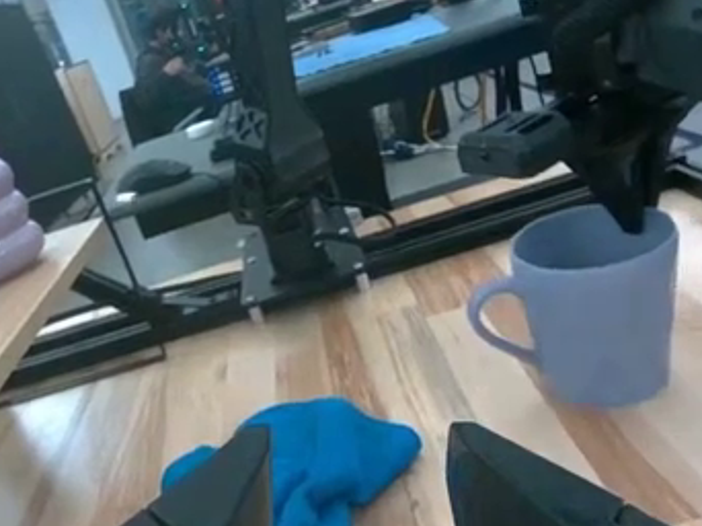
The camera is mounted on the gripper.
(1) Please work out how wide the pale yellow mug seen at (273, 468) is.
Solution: not in this picture
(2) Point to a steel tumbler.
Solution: not in the image
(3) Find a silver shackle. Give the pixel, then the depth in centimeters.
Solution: not in view
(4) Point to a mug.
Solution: (586, 303)
